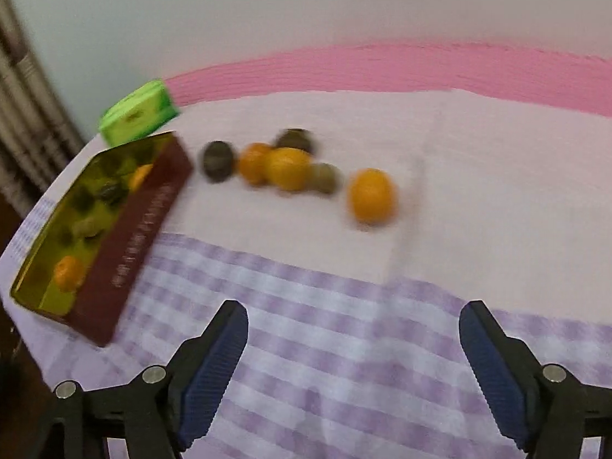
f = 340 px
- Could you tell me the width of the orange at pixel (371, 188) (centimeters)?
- 3.4cm
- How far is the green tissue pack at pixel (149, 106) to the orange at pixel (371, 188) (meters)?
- 0.423m
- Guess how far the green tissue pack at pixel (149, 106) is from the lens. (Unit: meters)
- 0.446m
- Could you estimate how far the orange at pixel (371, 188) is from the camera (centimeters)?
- 23.2cm
